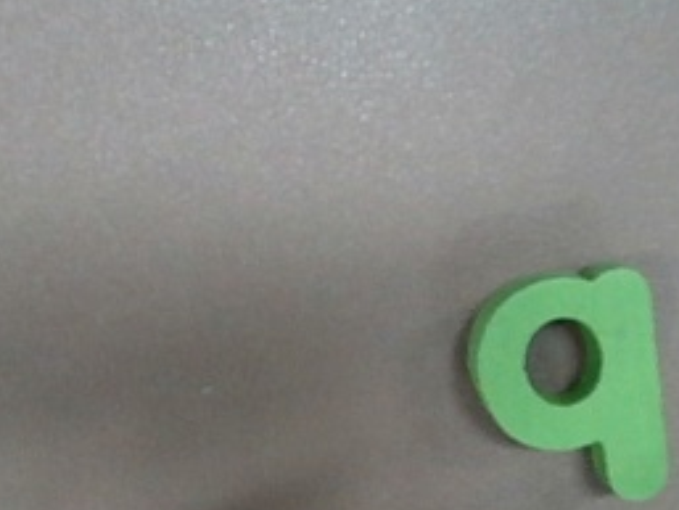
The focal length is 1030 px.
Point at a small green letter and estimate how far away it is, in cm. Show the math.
Pixel: (608, 416)
Opposite edges: (482, 398), (658, 380)
Span in the image = √((658 − 482)² + (398 − 380)²) = 177 px
Actual span ≈ 2.4 cm
Depth = focal length × actual span / span in the image = 1030 × 2.4 / 177 = 14.0 cm
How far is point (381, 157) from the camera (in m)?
0.14
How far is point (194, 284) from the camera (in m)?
0.14
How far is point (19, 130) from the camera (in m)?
0.14
